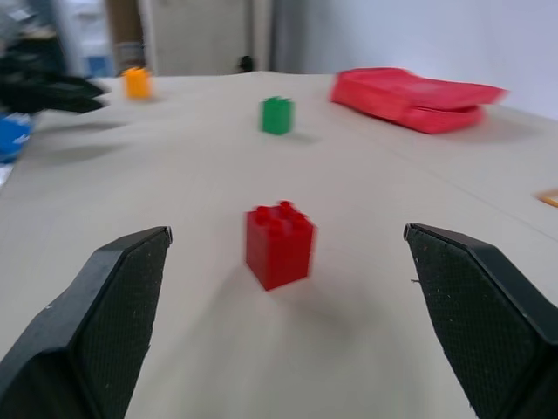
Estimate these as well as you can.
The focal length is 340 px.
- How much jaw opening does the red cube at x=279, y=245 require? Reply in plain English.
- The physical width of the red cube at x=279, y=245 comes out to 41 millimetres.
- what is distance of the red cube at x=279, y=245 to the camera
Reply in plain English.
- The red cube at x=279, y=245 sits 186 millimetres from the camera.
